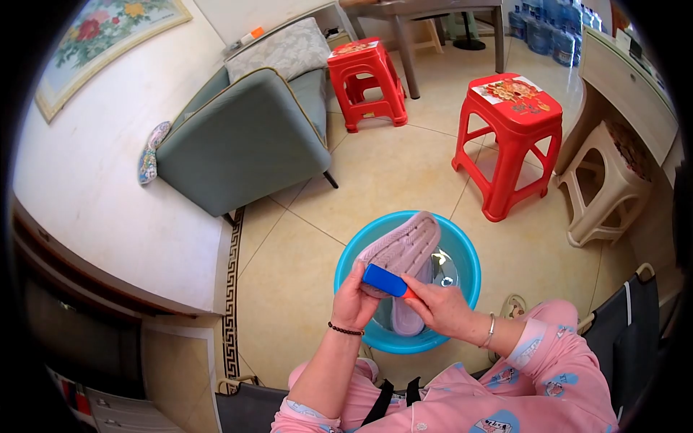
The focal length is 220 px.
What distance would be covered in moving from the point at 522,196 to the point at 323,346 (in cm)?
84.5

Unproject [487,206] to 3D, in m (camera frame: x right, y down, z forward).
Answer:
(0.556, -0.045, 0.785)

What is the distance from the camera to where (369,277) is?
1.118ft

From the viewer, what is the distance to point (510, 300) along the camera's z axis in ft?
1.962

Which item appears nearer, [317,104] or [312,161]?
[312,161]

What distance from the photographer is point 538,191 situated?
2.366ft

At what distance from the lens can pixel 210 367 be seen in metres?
0.897

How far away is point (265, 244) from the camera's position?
1.162m

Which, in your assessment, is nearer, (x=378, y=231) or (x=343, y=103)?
(x=378, y=231)

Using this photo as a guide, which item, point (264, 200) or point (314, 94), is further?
point (264, 200)

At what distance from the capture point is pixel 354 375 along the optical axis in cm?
42.3

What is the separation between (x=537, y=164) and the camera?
0.755 meters

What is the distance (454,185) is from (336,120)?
0.951 m

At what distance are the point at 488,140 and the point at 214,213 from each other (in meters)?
1.600

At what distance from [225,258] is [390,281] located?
47.02 inches

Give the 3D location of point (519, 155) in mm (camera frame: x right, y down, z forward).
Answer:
(516, -191, 521)

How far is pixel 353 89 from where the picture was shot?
138.3 centimetres

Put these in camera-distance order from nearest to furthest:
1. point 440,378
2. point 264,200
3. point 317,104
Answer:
point 440,378
point 317,104
point 264,200

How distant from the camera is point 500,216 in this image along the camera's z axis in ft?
2.527

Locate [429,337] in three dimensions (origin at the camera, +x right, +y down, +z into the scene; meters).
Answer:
(0.187, 0.285, 0.455)

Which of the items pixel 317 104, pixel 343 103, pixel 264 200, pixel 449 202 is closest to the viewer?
pixel 449 202

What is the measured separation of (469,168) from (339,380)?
33.89 inches

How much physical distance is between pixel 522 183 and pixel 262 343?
56.71 inches
